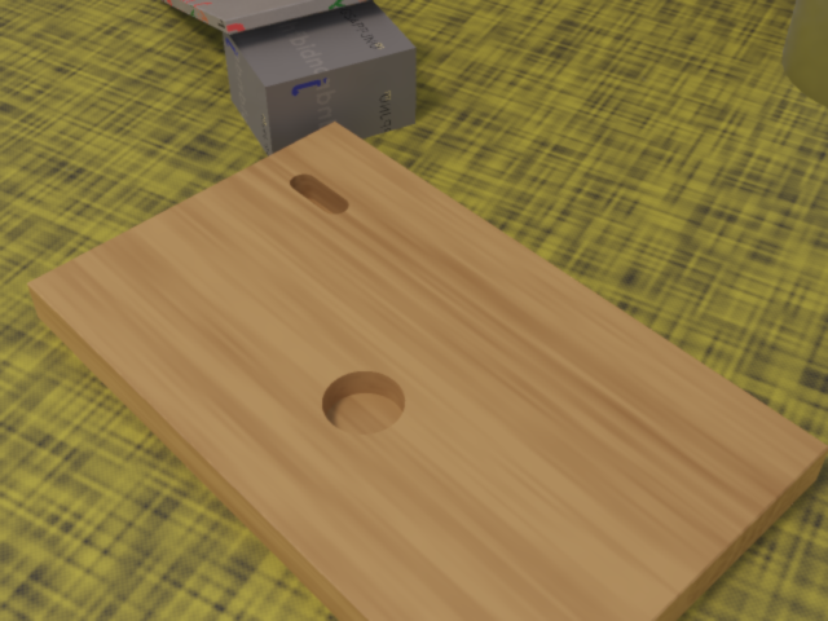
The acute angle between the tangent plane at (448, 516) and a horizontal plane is 0°.
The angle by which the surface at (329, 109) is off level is 90°.
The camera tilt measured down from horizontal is 45°.
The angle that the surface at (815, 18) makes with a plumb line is 0°.
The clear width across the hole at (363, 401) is 2.4 cm.
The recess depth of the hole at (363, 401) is 1.0 cm.
